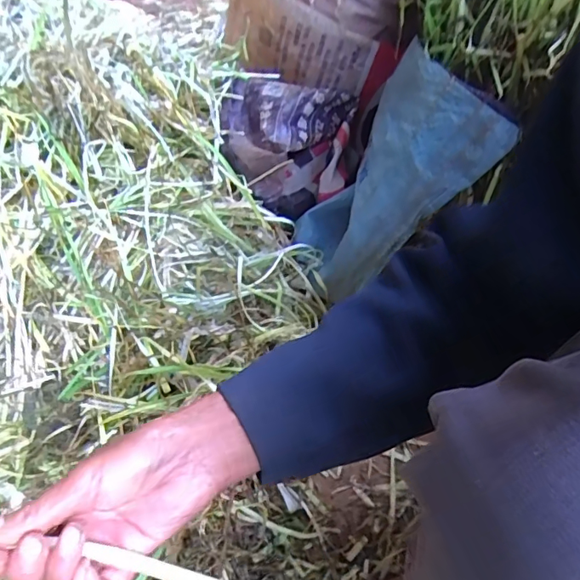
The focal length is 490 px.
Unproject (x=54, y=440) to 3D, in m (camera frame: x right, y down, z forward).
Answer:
(-0.298, 0.191, 0.616)

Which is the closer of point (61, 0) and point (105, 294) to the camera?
point (105, 294)

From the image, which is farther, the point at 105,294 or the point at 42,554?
the point at 105,294

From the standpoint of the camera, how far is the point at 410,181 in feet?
1.957

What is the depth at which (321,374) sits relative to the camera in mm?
340

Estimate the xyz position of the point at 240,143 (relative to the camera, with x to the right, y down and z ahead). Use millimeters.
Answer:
(-82, -243, 805)

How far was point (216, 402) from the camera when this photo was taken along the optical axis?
0.308m

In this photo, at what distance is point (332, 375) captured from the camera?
1.112 feet

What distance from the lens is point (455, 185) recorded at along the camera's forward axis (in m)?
0.562

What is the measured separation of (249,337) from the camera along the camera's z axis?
0.706 meters

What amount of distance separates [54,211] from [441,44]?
1.836ft

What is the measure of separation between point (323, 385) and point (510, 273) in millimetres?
149

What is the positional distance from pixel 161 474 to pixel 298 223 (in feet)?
1.907

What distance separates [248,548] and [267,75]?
72.3cm

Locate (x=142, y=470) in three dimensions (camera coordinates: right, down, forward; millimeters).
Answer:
(-83, 102, 273)

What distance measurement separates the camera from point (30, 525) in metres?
0.261

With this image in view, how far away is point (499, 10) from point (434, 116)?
12.3cm

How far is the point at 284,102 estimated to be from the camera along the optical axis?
0.798 metres

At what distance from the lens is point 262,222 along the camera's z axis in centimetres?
75.8

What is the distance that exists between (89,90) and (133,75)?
0.152 m

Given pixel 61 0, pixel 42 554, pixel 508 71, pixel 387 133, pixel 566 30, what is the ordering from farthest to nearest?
pixel 61 0
pixel 387 133
pixel 508 71
pixel 566 30
pixel 42 554

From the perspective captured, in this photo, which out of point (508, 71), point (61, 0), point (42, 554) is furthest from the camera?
point (61, 0)

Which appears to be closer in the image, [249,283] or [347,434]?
[347,434]
